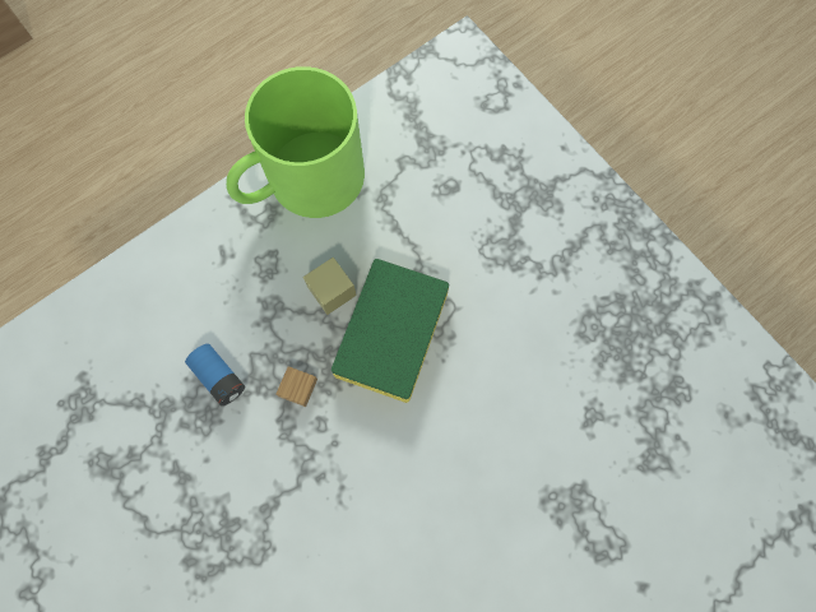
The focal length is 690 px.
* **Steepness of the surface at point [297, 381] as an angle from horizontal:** 0 deg
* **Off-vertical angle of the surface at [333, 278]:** 90 deg
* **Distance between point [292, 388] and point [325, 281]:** 9.6 centimeters
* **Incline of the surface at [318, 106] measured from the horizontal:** 90 deg
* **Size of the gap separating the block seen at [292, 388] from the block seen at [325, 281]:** 5.7 centimeters
